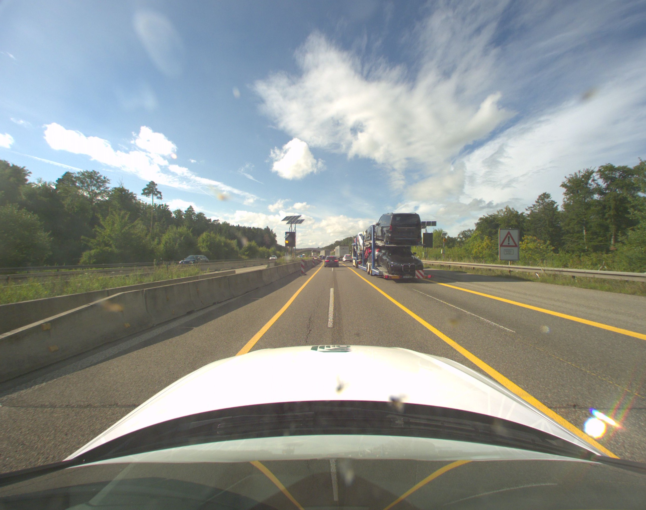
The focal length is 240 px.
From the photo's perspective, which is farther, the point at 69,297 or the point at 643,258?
the point at 643,258

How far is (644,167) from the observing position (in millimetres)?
17806

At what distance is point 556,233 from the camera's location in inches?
2919

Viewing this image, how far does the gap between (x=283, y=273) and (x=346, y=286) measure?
6.70 meters

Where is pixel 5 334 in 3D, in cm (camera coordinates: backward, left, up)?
(-368, 490, -122)

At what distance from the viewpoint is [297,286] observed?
39.4ft

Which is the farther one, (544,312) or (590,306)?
(590,306)

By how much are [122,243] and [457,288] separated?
1537 inches

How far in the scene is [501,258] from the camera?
50.4 ft

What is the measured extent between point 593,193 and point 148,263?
90.3 meters

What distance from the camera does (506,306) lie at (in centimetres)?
691

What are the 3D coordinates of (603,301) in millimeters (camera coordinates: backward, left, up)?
(-7303, -8342, -1420)

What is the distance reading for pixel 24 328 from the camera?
3.46 metres

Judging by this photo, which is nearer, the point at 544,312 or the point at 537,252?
the point at 544,312

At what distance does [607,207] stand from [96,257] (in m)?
94.3

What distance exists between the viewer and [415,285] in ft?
39.3

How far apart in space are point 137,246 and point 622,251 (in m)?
48.2

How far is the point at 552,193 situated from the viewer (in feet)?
249

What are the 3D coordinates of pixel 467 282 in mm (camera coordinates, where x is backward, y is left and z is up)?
(-12703, -7338, -1486)

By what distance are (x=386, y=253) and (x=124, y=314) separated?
11.9m

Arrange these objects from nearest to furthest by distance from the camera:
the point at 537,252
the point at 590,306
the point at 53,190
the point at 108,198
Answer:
the point at 590,306 < the point at 537,252 < the point at 53,190 < the point at 108,198

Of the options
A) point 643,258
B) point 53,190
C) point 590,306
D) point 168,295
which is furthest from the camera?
point 53,190

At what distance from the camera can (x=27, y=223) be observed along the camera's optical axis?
2085 cm
